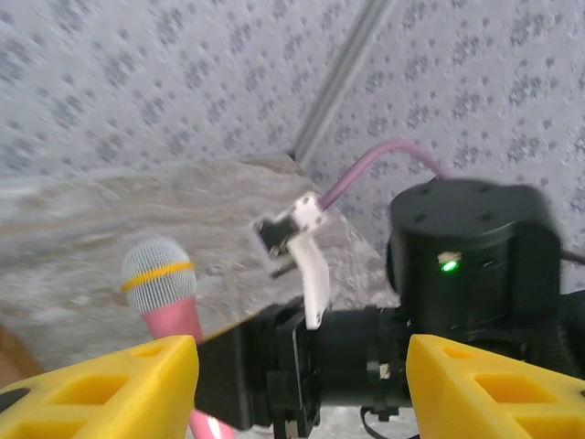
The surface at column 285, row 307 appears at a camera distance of 22.2cm.
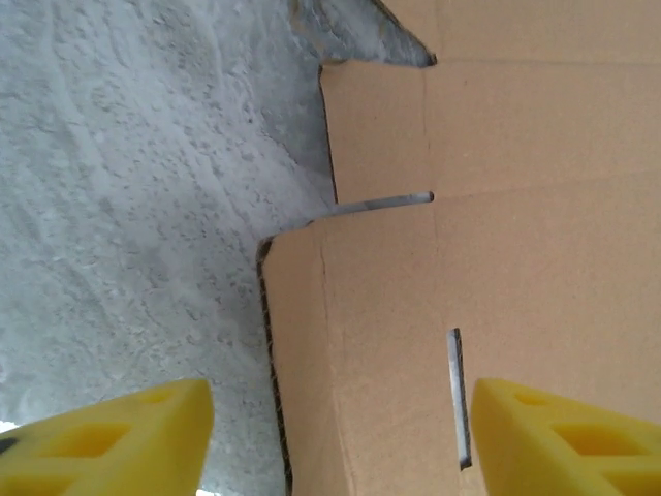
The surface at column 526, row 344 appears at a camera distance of 17.7cm.
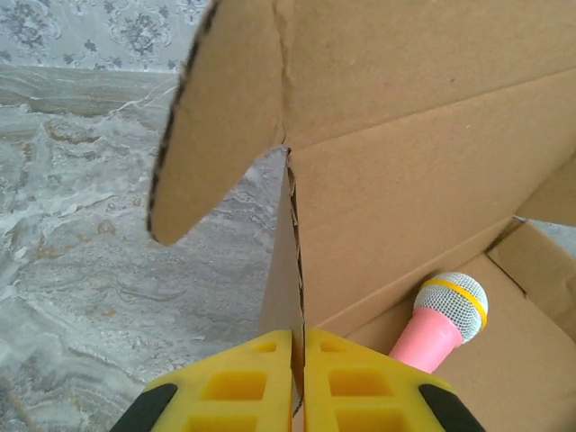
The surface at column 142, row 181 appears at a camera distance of 32.6cm.
